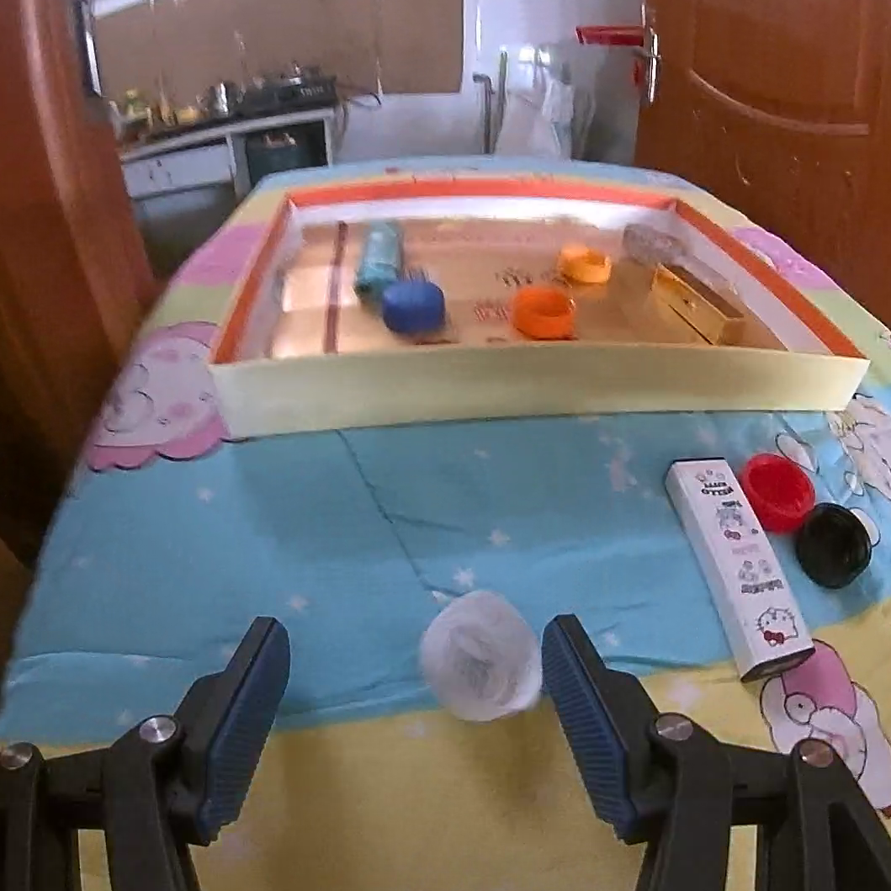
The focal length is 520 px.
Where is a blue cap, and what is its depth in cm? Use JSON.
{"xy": [414, 306], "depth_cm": 22.2}
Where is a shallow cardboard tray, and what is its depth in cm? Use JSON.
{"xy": [534, 393], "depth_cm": 18.0}
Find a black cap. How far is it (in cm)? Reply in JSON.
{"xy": [835, 544], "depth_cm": 13.3}
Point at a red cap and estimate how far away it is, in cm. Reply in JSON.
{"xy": [776, 491], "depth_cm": 15.4}
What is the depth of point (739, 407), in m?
0.193
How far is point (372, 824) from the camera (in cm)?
9.9
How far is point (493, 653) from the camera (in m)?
0.118
